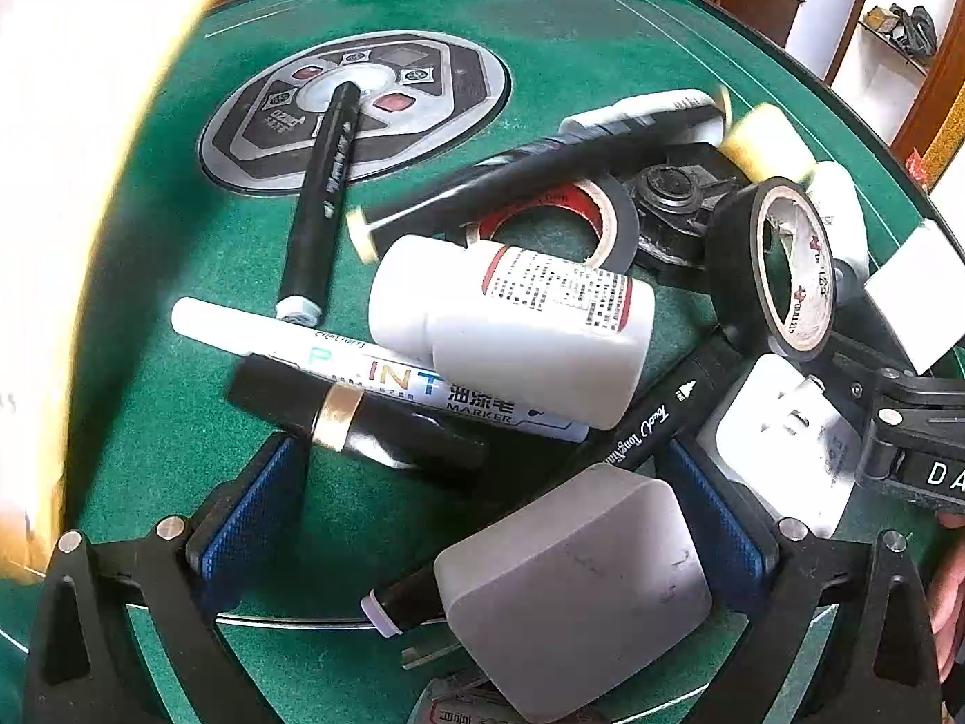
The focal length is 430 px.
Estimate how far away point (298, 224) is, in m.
0.143
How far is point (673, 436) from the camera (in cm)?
10.1
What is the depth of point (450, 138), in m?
0.187
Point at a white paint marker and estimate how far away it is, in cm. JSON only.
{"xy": [378, 373], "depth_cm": 10.6}
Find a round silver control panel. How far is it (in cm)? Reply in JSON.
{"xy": [433, 111], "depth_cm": 20.0}
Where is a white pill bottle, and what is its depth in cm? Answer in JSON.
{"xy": [523, 331], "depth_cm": 8.4}
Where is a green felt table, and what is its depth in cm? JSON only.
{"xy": [544, 17], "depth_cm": 28.9}
